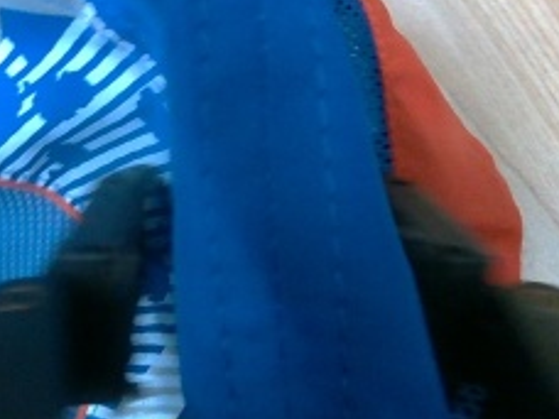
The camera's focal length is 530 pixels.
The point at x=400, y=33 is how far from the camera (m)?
~0.154 m

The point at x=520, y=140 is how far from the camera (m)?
~0.156 m

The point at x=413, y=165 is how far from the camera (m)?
~0.119 m

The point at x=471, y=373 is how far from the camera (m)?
~0.081 m

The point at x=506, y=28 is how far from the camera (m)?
~0.156 m

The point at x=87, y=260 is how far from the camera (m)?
~0.072 m

